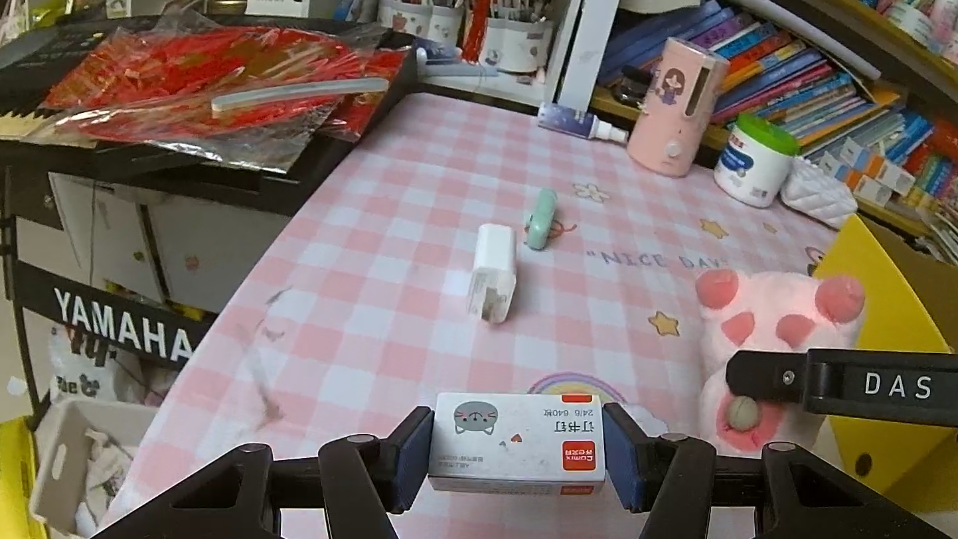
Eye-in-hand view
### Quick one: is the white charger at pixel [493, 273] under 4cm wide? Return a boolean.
True

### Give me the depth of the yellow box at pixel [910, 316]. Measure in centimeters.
26.5cm from the camera.

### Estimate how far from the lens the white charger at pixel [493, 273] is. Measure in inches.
Looks like 11.9in.

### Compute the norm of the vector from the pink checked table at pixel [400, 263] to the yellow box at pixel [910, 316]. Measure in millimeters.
They're about 367mm apart.

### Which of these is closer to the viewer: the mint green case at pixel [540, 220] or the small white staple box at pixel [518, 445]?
The small white staple box is nearer the lens.

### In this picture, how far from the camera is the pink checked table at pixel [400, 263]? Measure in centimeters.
35.0cm, roughly.

